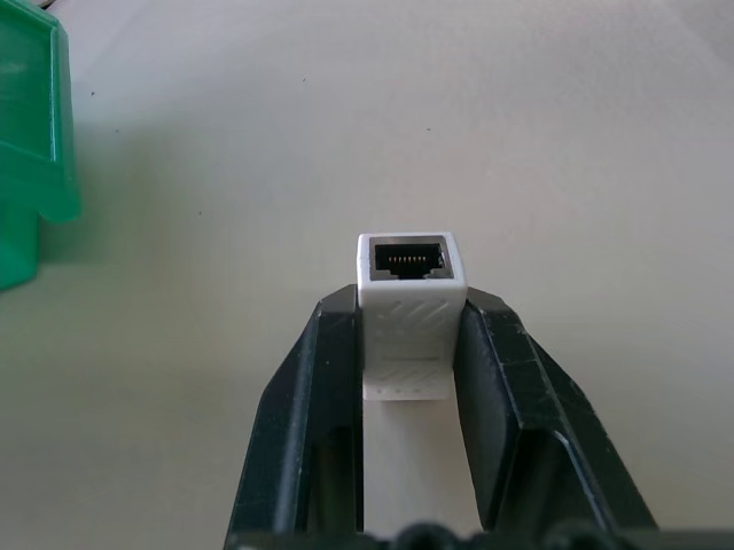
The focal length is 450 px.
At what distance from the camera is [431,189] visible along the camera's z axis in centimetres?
14.4

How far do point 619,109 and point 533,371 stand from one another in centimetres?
14.3

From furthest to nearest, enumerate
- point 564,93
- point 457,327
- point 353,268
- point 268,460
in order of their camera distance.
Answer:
1. point 564,93
2. point 353,268
3. point 457,327
4. point 268,460

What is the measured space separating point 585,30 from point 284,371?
213 mm

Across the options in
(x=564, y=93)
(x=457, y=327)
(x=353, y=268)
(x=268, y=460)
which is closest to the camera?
(x=268, y=460)

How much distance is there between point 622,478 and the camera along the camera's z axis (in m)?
0.057

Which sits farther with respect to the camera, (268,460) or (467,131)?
(467,131)

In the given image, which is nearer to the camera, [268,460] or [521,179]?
[268,460]

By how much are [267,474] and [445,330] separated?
0.043 m

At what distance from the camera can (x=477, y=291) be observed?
0.292 ft

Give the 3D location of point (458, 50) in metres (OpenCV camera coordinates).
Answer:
(0.040, -0.099, 0.196)

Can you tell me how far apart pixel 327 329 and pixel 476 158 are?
0.102 m

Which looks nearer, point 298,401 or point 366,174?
point 298,401

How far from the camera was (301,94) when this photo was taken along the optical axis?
0.182 meters

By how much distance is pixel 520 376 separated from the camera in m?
0.065

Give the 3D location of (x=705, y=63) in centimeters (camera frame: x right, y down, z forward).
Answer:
(13.7, -8.7, 18.0)

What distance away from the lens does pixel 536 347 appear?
7.1 cm

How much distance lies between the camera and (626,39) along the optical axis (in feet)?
0.635

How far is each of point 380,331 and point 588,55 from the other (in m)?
0.172

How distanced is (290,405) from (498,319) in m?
0.037

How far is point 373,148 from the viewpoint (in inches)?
6.24

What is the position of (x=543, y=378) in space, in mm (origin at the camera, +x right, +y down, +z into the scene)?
(26, 15, 65)

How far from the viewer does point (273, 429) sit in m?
0.062
